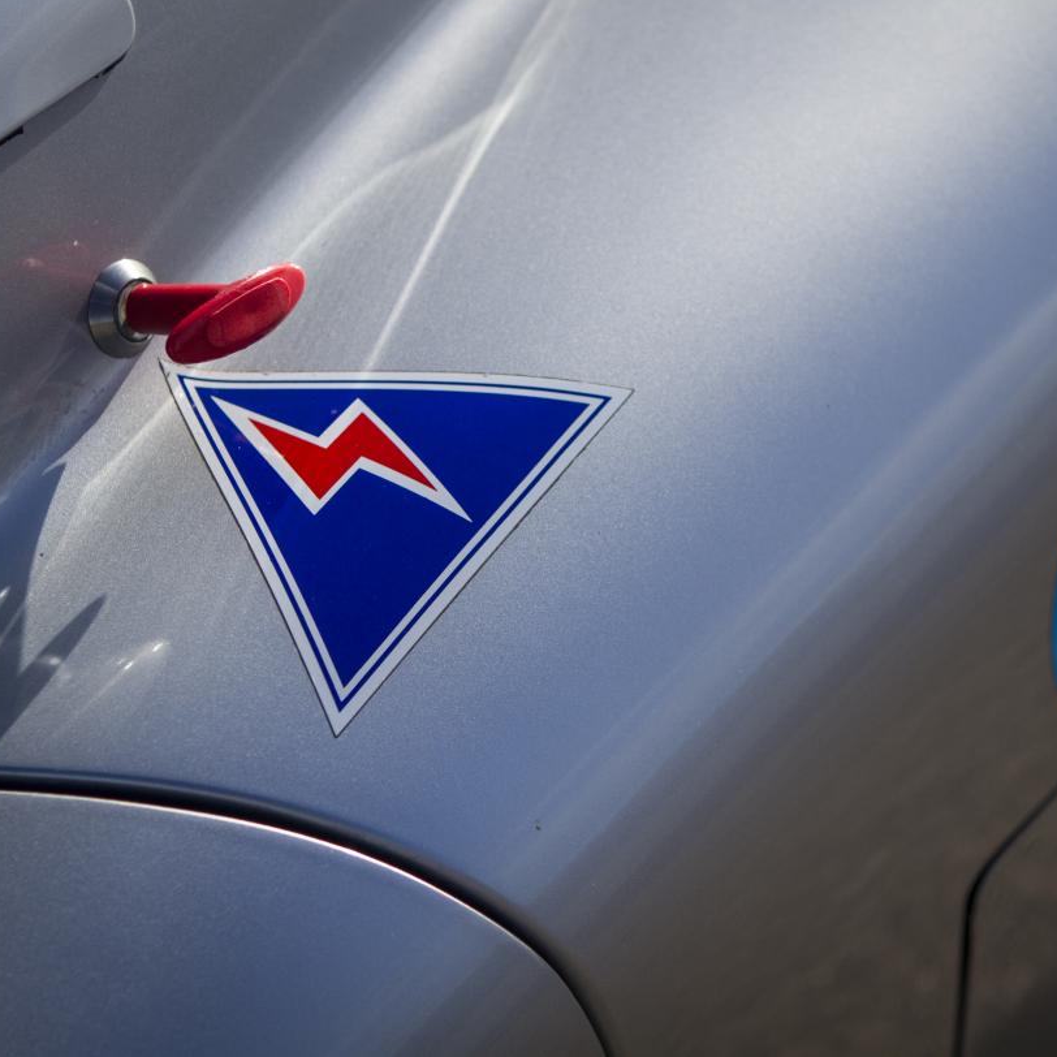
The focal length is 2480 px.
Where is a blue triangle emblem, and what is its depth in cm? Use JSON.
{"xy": [380, 496], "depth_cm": 61.4}
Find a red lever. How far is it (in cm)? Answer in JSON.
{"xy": [214, 313], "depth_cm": 59.3}
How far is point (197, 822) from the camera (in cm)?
58.4
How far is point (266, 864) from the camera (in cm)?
58.4
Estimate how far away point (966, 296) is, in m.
0.665
